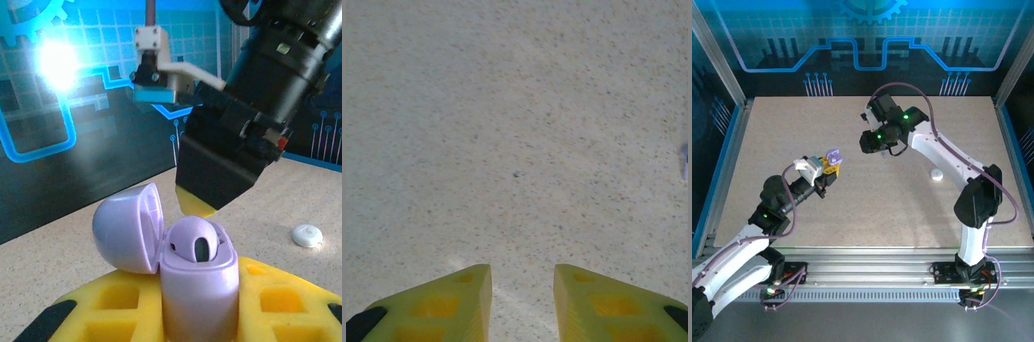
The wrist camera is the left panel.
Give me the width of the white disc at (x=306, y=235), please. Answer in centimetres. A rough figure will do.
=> 5cm
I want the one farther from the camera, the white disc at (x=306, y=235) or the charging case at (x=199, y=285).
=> the white disc
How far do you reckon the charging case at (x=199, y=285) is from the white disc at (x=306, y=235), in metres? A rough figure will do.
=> 0.45m
